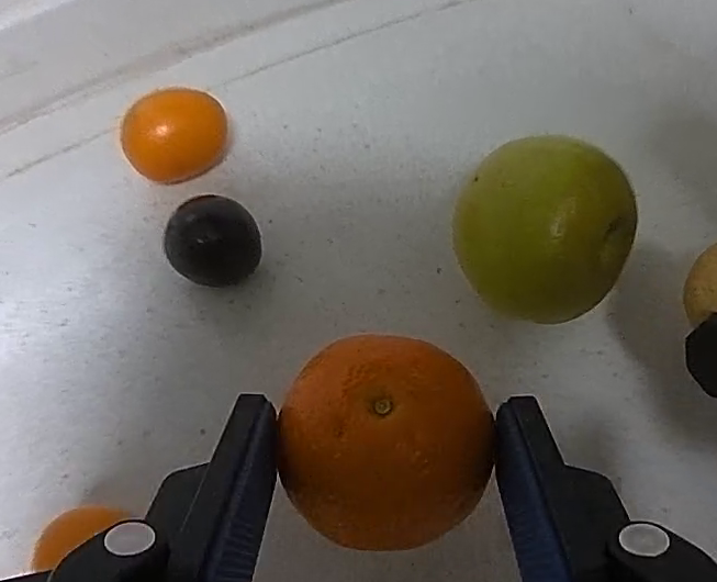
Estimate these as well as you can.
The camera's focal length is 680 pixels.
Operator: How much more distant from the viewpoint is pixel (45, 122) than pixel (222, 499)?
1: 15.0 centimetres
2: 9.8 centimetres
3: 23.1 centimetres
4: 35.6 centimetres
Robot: 1
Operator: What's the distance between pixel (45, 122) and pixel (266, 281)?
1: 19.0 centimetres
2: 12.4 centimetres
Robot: 2
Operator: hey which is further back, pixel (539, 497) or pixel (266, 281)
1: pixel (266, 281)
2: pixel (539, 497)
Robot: 1
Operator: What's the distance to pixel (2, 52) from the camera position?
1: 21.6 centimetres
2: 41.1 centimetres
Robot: 1
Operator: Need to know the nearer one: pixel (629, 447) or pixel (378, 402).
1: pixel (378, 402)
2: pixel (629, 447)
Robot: 1
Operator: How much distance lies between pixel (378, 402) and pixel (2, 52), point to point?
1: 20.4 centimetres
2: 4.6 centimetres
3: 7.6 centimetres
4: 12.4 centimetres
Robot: 1
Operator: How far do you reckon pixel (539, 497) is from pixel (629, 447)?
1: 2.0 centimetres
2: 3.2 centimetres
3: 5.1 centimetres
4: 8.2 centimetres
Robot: 4
